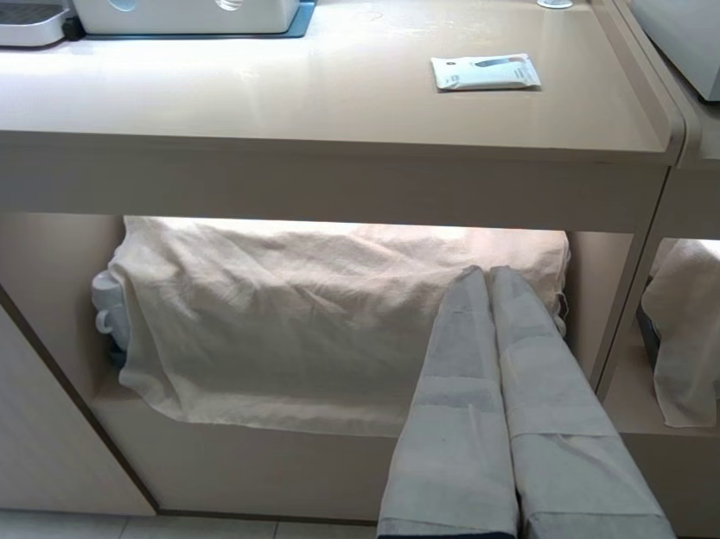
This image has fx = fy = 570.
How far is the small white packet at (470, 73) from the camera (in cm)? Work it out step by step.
Physical span ≈ 12.1 cm
Edge pixels: (434, 75), (535, 70)
Apparent span = sqrt((535 - 434)^2 + (75 - 70)^2) = 101 px
Depth = focal length * physical span / apparent span = 570 * 12.1 / 101 = 68.3 cm
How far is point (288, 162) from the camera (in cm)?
58.0
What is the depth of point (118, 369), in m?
0.972
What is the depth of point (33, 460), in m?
1.051
